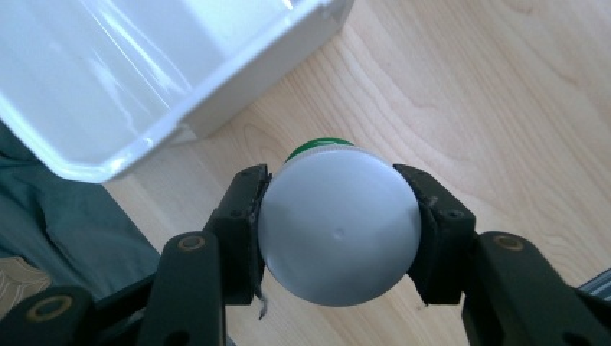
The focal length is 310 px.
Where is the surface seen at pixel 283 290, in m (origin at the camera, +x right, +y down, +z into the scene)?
(-0.019, 0.100, 0.266)

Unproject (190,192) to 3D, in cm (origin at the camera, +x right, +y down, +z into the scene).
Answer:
(-9.3, 1.6, 25.6)

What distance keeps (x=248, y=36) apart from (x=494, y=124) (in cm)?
20.0

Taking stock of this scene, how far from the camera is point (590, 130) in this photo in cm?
24.0

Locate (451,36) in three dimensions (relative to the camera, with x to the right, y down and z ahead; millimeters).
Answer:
(109, -101, 232)

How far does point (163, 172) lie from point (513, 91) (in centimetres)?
28.1

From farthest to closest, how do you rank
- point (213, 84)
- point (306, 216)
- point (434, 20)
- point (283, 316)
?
point (283, 316) → point (434, 20) → point (213, 84) → point (306, 216)

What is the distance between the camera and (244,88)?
0.187 meters

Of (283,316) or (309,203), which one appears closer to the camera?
(309,203)

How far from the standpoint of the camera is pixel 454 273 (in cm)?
7.5

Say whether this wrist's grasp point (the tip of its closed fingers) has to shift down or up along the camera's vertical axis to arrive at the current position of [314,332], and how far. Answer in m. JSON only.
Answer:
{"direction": "down", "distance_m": 0.132}

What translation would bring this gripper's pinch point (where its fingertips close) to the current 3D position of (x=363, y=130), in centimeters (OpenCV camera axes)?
(3.7, -3.9, 13.2)

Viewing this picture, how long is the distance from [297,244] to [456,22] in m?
0.229

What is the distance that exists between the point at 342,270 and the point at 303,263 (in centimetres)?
1.0

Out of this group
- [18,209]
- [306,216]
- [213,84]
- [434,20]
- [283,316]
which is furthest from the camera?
[18,209]

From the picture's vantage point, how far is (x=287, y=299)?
26.7 centimetres

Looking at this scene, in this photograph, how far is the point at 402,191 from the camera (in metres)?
0.081

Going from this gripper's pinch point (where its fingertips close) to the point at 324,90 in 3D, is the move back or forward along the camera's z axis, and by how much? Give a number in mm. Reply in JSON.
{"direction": "forward", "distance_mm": 128}

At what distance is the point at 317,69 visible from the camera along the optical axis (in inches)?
9.38

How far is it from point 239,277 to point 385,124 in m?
0.194

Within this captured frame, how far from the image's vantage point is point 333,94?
24.1 centimetres

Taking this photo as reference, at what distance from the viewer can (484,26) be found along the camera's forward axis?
23.0 cm

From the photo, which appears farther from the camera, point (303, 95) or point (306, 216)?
point (303, 95)

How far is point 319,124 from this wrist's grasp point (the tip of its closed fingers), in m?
0.139

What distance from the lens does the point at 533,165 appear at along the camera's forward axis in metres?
0.245

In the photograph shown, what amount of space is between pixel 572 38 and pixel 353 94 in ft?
0.543
